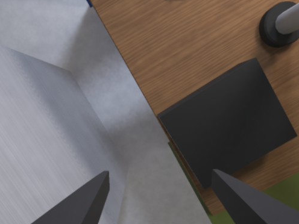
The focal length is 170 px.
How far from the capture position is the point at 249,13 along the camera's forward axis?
39.6 centimetres

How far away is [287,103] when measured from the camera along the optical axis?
415 millimetres

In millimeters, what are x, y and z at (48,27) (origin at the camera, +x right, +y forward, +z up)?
(-661, 1094, 546)

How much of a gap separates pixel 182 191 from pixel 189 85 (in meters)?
1.046

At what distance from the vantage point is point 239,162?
356 mm

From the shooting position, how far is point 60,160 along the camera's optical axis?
1.729 ft

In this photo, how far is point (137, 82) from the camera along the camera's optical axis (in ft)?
1.305

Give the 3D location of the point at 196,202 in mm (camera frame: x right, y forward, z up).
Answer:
(342, 1225, -668)

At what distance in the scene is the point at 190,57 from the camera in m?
0.398

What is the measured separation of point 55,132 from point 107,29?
0.408 meters

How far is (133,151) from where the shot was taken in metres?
1.178

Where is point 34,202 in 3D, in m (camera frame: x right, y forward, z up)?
(-0.263, 0.365, -0.206)

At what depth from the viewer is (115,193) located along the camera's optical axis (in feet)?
2.504

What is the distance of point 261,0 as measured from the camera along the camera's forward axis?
1.296 ft

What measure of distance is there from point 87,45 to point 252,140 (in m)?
1.097
